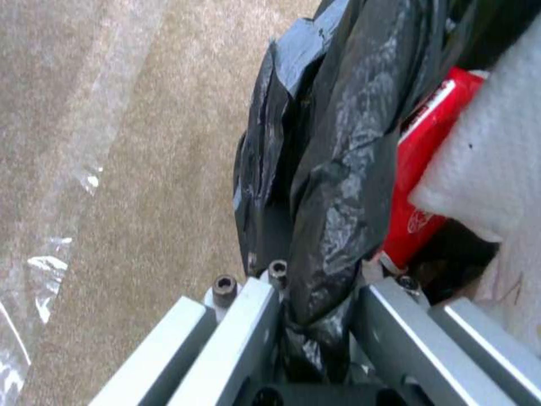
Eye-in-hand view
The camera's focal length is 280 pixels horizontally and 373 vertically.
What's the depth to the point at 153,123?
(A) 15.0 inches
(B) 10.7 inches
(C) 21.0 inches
A

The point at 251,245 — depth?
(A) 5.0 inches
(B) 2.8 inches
A

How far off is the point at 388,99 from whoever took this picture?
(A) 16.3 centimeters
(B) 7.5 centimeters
B

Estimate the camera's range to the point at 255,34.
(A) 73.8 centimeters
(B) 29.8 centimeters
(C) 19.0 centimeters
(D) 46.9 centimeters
D

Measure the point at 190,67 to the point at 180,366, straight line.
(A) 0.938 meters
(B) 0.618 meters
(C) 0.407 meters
C

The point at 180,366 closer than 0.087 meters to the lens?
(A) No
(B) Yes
B

